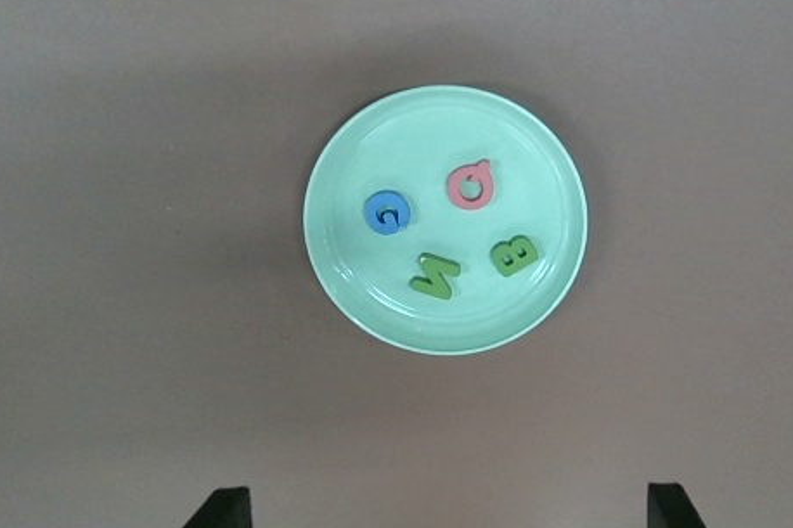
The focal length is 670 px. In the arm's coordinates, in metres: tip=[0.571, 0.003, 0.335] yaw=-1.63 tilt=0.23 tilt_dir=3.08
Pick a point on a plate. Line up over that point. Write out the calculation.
Plate: at (445, 212)
Where the gripper would land: (473, 179)
Error right in the picture ≈ -0.020 m
Error up in the picture ≈ -0.025 m
Picture right, in the arm's axes = (cos(yaw), sin(yaw)) = (cos(-1.63), sin(-1.63)) = (-0.059, -0.998)
Picture up, in the arm's axes = (-sin(yaw), cos(yaw)) = (0.998, -0.059)
Move = error right × picture right + error up × picture up = -0.020 × (-0.059, -0.998) + (-0.025) × (0.998, -0.059) = (-0.024, 0.021) m
Goal = tip + move = (0.571, 0.003) + (-0.024, 0.021) = (0.547, 0.024) m
Length of the move = √((-0.024)² + 0.021²) = 0.032 m
Lined up before moving (within 0.02 m)? 0.032 ≥ 0.02, so no
